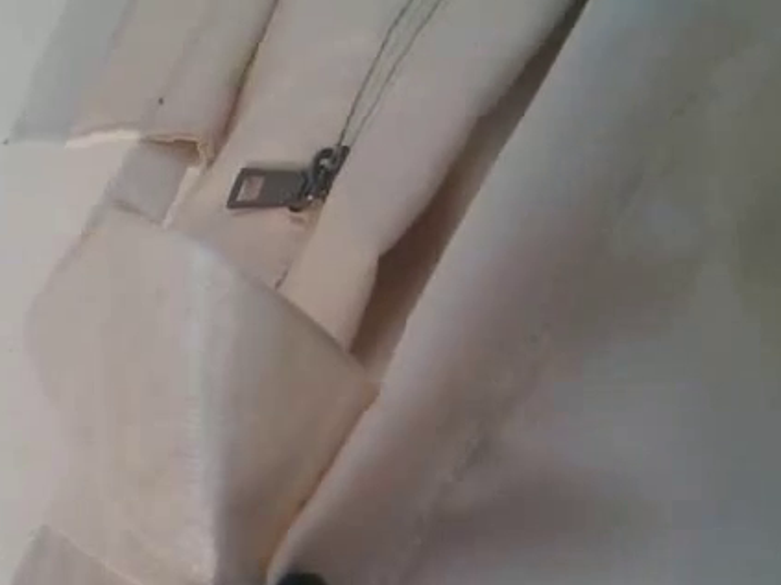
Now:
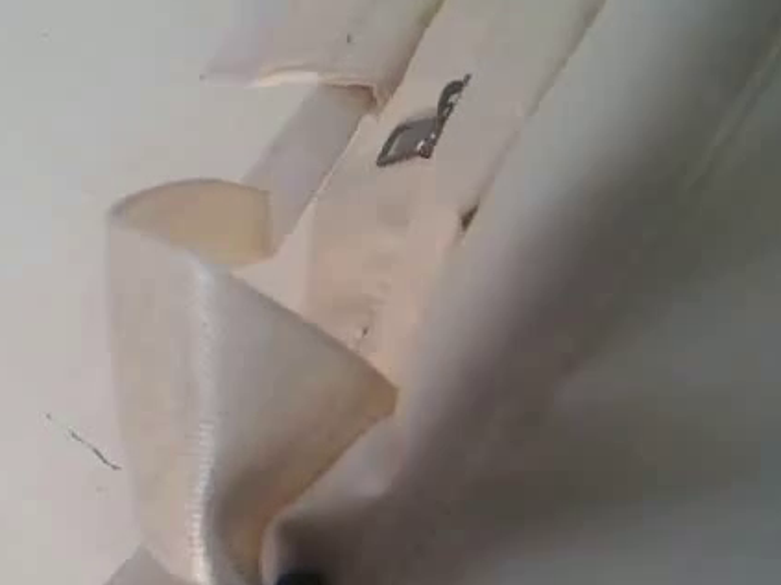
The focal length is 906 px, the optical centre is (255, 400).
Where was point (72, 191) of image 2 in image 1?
out of view
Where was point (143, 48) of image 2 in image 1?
out of view
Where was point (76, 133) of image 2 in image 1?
out of view
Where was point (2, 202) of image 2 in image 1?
out of view
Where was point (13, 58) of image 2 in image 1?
out of view
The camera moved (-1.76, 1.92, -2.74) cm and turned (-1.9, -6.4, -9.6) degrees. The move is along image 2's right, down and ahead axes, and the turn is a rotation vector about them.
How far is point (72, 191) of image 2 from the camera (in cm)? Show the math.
Same point in image 1: out of view, so can't triangulate
Depth by eye ≈ 42.6 cm
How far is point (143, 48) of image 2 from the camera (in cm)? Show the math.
Same point in image 1: out of view, so can't triangulate
Depth by eye ≈ 42.1 cm
